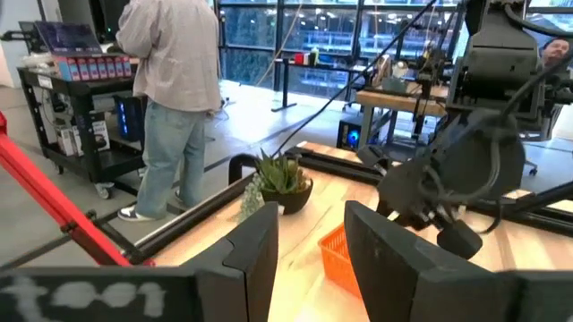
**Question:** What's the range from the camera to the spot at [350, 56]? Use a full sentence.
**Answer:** From the lens, the spot at [350, 56] is about 175.3 inches away.

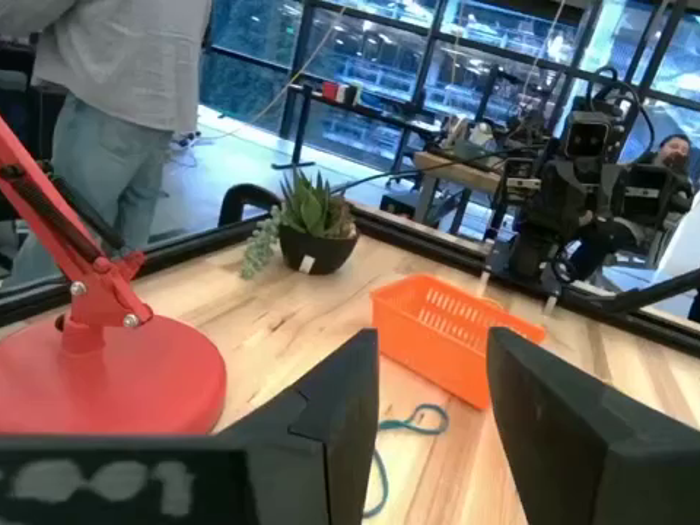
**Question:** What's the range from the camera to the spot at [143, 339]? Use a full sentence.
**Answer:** From the lens, the spot at [143, 339] is about 14.0 inches away.

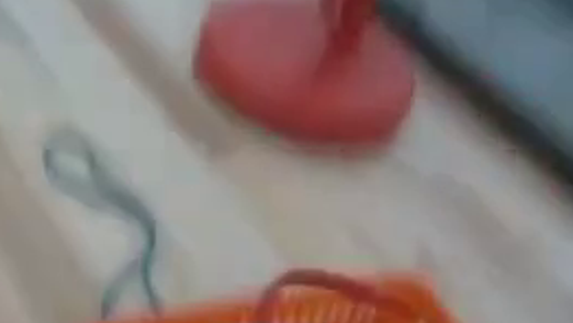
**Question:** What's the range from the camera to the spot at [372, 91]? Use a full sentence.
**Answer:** From the lens, the spot at [372, 91] is about 18.1 inches away.

